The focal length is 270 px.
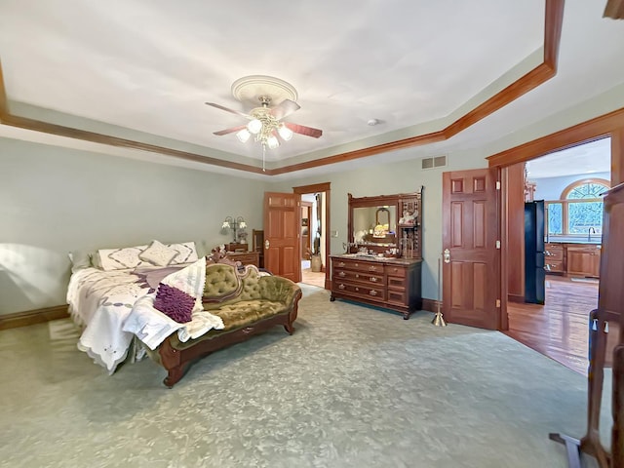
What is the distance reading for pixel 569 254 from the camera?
23.7 ft

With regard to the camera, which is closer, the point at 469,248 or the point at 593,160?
the point at 469,248

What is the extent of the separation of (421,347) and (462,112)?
288 cm

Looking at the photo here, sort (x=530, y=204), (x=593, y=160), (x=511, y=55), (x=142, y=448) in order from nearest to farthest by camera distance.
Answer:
(x=142, y=448) < (x=511, y=55) < (x=530, y=204) < (x=593, y=160)

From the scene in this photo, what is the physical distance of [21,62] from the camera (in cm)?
248

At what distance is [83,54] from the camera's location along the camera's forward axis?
7.68ft

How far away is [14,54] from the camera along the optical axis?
7.68ft

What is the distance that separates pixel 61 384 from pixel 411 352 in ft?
11.2

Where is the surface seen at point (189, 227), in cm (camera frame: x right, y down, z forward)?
(-247, -13, 544)

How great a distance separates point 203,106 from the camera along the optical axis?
3346 millimetres

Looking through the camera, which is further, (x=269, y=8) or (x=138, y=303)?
(x=138, y=303)

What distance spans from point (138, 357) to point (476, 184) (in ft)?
15.7

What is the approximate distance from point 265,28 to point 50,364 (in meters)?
3.76

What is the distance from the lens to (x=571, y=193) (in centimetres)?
788

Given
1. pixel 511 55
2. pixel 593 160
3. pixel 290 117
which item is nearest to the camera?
pixel 511 55

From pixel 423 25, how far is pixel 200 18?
64.4 inches

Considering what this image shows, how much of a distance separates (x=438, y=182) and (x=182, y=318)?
4.16m

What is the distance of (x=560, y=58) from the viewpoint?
188 cm

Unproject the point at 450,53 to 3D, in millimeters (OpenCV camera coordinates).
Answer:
(1192, -1551, 2312)

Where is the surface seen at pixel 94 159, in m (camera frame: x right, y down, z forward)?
(-3.52, -1.21, 4.36)

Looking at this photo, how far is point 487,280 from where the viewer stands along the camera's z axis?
3805 mm

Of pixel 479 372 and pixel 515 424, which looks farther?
pixel 479 372

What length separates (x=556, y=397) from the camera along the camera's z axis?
2.23m
